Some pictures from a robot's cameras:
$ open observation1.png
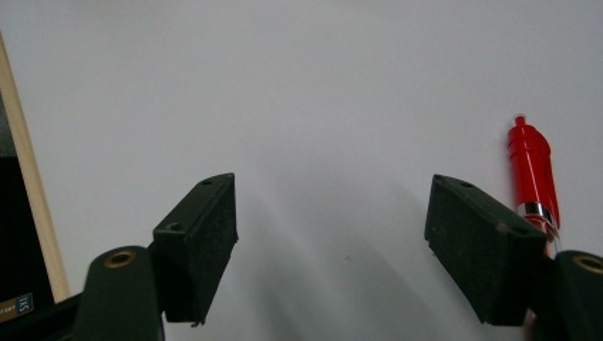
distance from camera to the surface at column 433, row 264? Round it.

About 12 centimetres.

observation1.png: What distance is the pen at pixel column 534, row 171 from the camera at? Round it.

About 13 centimetres.

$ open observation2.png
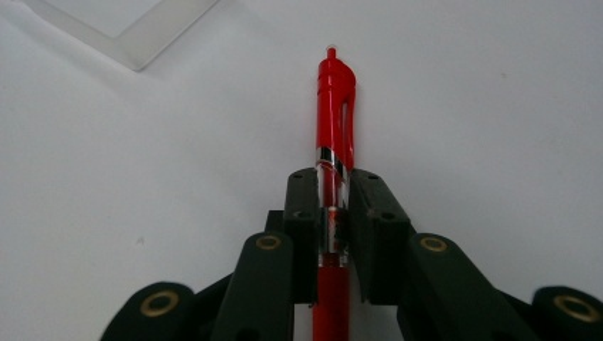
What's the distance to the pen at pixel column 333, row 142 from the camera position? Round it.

About 10 centimetres.

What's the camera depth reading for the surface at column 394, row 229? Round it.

About 7 centimetres.

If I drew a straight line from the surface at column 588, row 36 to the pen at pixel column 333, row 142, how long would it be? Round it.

About 15 centimetres.

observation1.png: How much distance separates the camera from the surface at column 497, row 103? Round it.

About 17 centimetres.

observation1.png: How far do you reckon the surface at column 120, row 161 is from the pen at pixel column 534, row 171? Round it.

About 19 centimetres.

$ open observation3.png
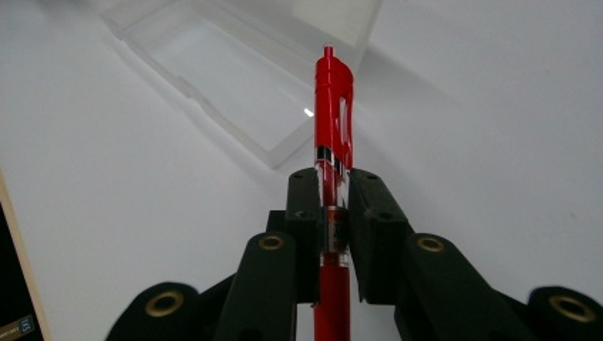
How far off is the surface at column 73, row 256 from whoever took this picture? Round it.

About 17 centimetres.

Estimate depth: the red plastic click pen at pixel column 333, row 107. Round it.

About 10 centimetres.

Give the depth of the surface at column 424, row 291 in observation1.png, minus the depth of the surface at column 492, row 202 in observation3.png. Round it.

-6 centimetres.

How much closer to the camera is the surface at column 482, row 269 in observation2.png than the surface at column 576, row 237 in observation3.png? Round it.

5 centimetres.

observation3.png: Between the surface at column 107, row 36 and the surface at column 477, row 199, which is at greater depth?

The surface at column 107, row 36.

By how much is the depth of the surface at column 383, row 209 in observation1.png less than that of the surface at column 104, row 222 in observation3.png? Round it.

5 centimetres.

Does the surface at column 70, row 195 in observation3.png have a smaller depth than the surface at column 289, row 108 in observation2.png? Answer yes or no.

No.

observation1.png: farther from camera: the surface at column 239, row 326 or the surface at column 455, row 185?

The surface at column 239, row 326.

